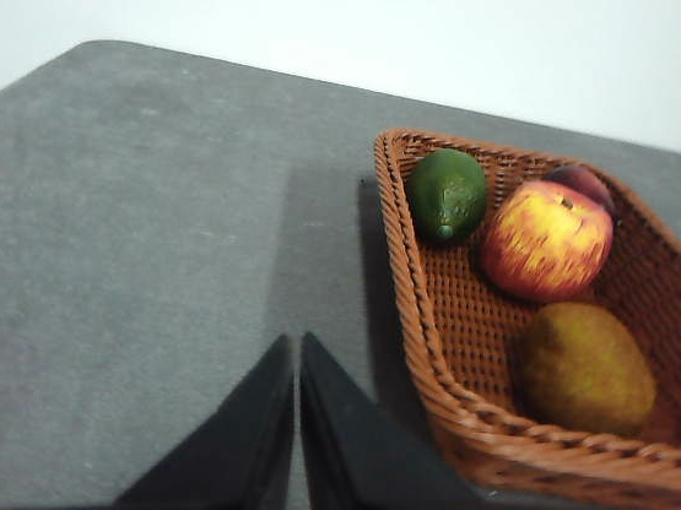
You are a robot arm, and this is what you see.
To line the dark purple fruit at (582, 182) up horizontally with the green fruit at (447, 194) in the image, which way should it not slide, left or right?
right

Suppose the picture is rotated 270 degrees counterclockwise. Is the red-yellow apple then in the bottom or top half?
bottom

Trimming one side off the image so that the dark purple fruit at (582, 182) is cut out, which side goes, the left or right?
right

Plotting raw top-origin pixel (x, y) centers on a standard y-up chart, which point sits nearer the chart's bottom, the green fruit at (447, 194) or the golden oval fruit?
the green fruit

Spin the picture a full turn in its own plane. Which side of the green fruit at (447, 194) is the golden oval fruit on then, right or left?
right

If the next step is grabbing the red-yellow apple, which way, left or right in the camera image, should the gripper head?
right

